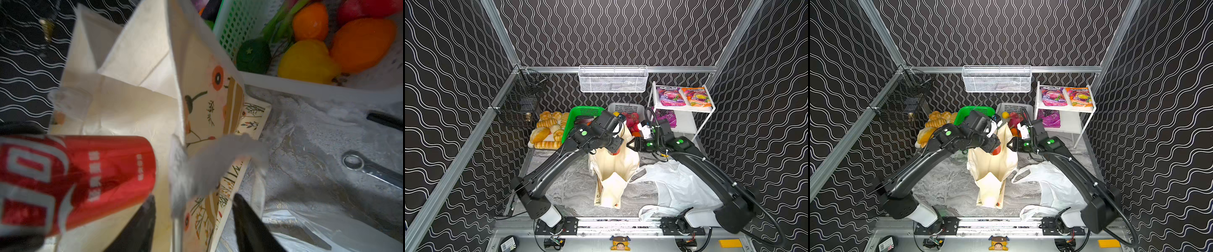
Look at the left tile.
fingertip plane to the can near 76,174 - 9 millimetres
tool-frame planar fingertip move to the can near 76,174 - left 78 millimetres / up 16 millimetres
